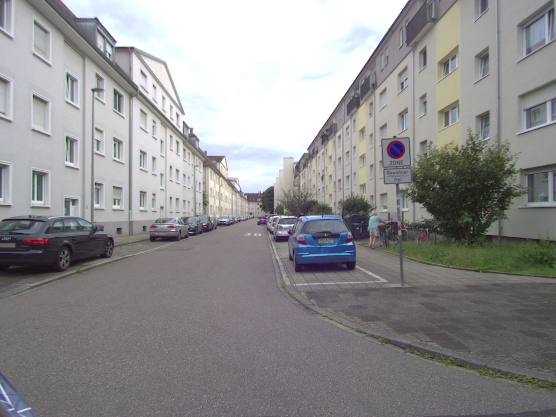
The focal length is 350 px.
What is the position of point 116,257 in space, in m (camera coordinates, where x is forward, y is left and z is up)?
(12.59, 5.90, -1.74)

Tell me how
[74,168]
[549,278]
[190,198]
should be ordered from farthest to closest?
1. [190,198]
2. [74,168]
3. [549,278]

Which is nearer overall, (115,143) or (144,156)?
(115,143)

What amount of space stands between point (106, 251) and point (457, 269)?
1084cm

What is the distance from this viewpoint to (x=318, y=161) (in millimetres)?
60909

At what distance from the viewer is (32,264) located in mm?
8138

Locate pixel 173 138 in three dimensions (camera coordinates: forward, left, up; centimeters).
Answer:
(3581, 1092, 709)

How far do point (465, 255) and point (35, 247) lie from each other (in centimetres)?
1151

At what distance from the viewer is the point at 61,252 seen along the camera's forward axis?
29.3ft

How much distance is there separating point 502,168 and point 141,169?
2375cm

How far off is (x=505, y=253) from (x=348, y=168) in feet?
101

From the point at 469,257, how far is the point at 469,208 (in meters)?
2.45

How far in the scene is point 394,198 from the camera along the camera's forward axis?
85.5 ft

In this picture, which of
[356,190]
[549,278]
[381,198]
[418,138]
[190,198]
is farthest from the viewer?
[190,198]

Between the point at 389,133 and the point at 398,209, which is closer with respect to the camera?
the point at 398,209

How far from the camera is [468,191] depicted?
40.2 feet

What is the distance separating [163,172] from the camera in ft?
108

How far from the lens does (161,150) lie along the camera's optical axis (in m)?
32.8

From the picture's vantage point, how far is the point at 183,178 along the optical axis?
42.4 meters

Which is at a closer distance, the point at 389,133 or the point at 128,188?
the point at 128,188

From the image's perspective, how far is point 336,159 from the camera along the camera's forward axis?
1812 inches

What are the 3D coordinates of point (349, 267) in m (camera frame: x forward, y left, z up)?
(9.57, -1.95, -1.57)

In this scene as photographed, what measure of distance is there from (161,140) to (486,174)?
90.0 ft
